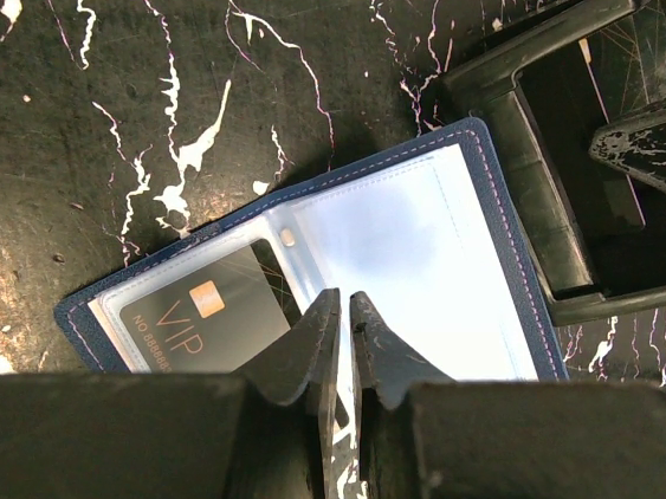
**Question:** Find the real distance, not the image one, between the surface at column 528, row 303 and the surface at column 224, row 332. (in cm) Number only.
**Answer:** 10.5

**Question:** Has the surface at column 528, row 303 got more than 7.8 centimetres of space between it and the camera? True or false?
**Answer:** true

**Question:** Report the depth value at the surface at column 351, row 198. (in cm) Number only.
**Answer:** 15.5

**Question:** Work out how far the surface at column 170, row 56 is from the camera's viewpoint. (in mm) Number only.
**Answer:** 155

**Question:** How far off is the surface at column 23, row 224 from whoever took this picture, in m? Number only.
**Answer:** 0.144

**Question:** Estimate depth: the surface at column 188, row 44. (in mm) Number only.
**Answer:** 157

